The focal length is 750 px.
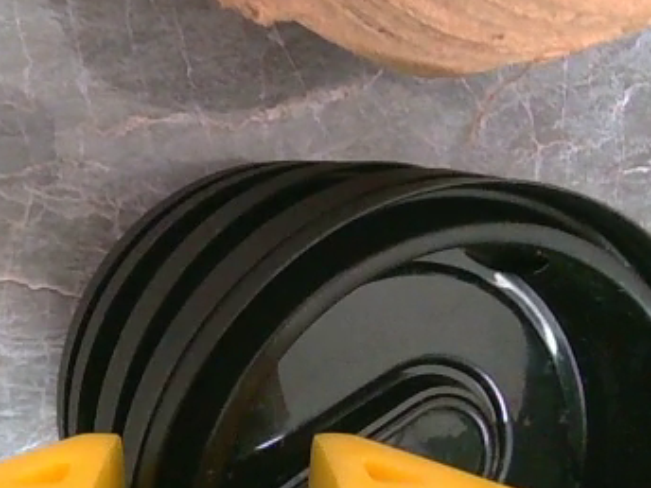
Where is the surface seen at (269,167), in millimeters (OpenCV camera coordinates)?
(-11, -15, 141)

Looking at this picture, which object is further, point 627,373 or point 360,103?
point 360,103

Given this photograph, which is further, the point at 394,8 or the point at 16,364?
the point at 16,364

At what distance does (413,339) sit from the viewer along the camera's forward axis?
0.390 ft

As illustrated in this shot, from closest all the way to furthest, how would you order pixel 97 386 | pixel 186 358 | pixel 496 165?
pixel 186 358 → pixel 97 386 → pixel 496 165

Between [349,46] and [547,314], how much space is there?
0.05 m

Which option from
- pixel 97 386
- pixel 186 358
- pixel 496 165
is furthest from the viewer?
pixel 496 165

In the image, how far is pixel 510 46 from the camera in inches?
4.14

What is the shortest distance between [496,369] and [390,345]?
21 mm

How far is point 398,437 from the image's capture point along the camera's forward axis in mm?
121

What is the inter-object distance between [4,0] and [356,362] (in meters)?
0.10

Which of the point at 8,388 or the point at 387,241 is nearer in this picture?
the point at 387,241

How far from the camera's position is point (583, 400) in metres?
0.13

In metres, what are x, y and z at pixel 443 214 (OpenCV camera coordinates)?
(0.015, -0.004, 0.101)

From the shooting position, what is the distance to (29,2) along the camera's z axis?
0.14 metres

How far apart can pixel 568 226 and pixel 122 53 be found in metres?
0.09

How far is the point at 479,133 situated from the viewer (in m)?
0.19

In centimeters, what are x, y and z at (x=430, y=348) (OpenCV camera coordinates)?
(1.6, 1.6, 12.1)

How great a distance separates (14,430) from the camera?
14.7 centimetres

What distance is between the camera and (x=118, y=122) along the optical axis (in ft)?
0.49

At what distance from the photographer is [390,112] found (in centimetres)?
17.7

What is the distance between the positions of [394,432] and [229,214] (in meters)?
0.04

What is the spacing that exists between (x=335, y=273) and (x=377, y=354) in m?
0.03
